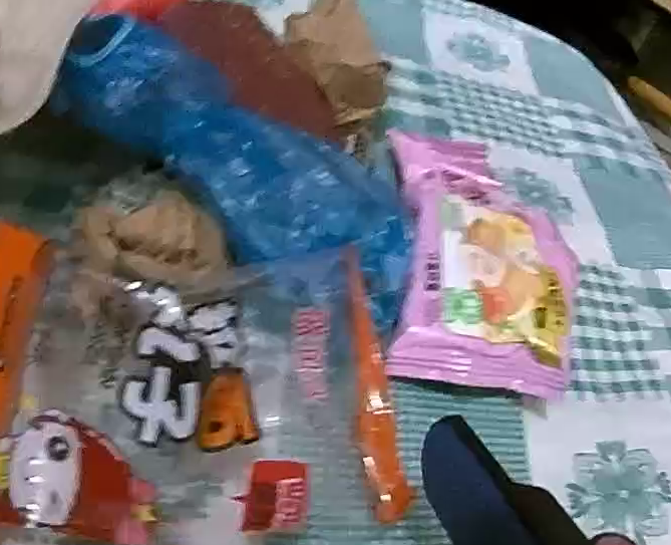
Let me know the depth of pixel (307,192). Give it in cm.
16.1 centimetres.
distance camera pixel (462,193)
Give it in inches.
9.0 inches.
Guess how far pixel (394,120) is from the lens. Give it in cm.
29.6 centimetres.
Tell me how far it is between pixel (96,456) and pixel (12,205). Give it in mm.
114 millimetres.
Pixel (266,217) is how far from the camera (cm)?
15.7 centimetres.
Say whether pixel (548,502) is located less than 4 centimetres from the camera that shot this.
No.
